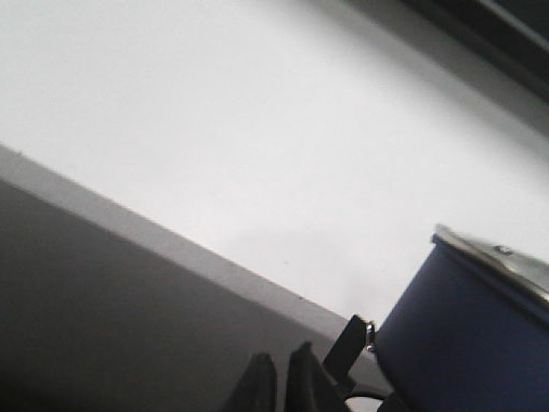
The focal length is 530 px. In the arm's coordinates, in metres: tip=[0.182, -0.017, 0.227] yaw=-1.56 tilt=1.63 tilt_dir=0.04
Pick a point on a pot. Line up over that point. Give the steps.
Pot: at (501, 344)
Where the gripper would land: below the picture
Gap right in the picture ≈ 0.128 m
Gap up in the picture ≈ 0.140 m
Picture right, in the arm's axes = (cos(yaw), sin(yaw)) = (cos(-1.56), sin(-1.56)) = (0.011, -1.000)
Picture up, in the arm's axes = (-sin(yaw), cos(yaw)) = (1.000, 0.011)
Move = gap right * picture right + gap up * picture up = 0.128 * (0.011, -1.000) + 0.140 * (1.000, 0.011) = (0.141, -0.126) m
New position = tip + move = (0.182, -0.017) + (0.141, -0.126) = (0.323, -0.143) m
Length of the move = sqrt(0.141^2 + (-0.126)^2) = 0.189 m
Lined up before the move (within 0.02 m)? 0.189 >= 0.02, so no
